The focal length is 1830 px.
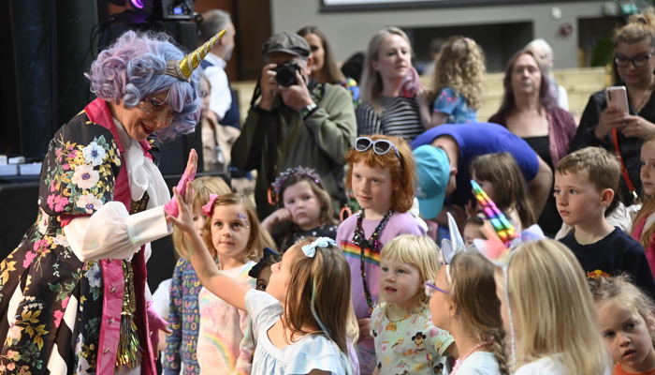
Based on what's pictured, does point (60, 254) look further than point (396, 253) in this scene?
No

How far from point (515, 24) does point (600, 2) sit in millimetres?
1289

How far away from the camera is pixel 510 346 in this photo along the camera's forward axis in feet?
15.6

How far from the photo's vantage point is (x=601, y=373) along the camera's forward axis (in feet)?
13.9

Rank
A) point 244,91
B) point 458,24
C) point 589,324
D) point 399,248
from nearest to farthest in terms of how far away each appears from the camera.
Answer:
point 589,324 < point 399,248 < point 244,91 < point 458,24

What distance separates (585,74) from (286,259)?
11.7 metres

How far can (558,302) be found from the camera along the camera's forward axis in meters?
4.12

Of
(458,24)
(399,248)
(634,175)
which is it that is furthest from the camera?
(458,24)

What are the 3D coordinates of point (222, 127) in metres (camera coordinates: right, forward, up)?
(-0.62, 10.70, 0.35)

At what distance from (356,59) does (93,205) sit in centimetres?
789

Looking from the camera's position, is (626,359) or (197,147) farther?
(197,147)

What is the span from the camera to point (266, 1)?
21.4 m

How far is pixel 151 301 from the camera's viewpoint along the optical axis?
5992 mm

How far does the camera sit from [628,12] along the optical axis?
19719mm

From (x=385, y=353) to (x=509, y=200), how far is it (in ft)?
6.68

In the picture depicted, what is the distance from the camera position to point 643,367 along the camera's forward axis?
17.6ft

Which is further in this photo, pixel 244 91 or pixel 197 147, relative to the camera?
pixel 244 91

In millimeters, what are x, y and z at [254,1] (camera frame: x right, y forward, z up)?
(-860, 21672, 2204)

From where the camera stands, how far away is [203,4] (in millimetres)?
21437

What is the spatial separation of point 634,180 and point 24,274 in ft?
12.6

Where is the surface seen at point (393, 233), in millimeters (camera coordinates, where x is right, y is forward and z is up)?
(248, 6879, -174)

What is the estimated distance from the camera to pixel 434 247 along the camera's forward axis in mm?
6418

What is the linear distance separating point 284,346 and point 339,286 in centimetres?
25
